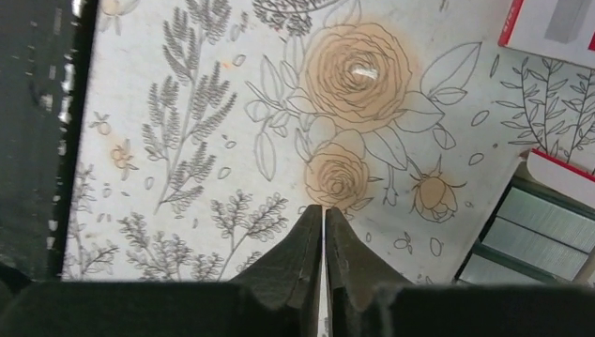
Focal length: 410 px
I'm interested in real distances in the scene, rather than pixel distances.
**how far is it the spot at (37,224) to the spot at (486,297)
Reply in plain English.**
I'd say 22.7 cm.

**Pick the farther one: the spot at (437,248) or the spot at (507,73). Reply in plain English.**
The spot at (437,248) is deeper.

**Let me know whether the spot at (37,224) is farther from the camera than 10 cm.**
Yes.

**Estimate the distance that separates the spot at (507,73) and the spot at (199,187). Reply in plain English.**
Roughly 13.1 cm.

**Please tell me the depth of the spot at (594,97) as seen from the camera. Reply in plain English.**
Roughly 13.2 cm from the viewpoint.

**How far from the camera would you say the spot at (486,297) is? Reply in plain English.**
It's about 3.2 cm away.

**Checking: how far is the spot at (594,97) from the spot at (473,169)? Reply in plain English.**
Around 4.7 cm.

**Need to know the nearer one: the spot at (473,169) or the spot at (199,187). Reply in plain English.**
The spot at (473,169) is closest.

